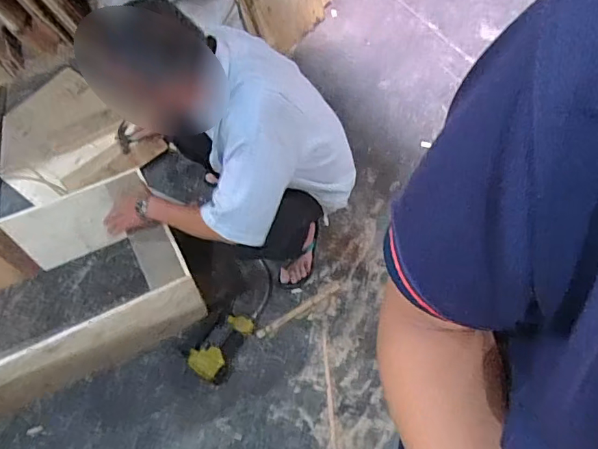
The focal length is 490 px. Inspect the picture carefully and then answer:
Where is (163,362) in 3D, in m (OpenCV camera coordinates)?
(-0.356, 0.363, 1.293)

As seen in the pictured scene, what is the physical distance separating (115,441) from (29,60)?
1396mm

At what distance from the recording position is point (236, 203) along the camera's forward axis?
3.327 ft

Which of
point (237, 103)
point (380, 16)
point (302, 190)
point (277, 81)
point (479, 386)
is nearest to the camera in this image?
point (479, 386)

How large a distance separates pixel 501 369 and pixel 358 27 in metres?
1.764

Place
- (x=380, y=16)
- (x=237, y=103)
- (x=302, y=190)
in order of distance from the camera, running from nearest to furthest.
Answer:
(x=237, y=103) → (x=302, y=190) → (x=380, y=16)

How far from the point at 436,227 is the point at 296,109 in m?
0.849

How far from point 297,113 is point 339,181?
255mm

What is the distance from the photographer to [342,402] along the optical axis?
126.7cm

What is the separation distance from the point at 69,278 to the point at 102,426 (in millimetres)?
425

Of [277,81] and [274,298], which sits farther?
[274,298]

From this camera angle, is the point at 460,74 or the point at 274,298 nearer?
the point at 274,298

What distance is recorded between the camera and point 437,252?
276 millimetres

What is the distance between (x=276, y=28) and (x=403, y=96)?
528mm

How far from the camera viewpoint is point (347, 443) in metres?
1.219

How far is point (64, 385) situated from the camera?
1260mm

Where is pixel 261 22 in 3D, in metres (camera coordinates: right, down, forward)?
(-0.136, -0.722, 1.757)

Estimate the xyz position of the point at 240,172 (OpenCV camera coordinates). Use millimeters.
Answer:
(-118, -104, 989)

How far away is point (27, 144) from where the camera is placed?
1.618 meters

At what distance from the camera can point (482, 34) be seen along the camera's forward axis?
183.2 centimetres

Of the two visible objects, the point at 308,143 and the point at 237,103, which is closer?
the point at 237,103

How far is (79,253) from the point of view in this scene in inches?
56.52

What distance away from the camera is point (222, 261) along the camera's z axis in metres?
1.371
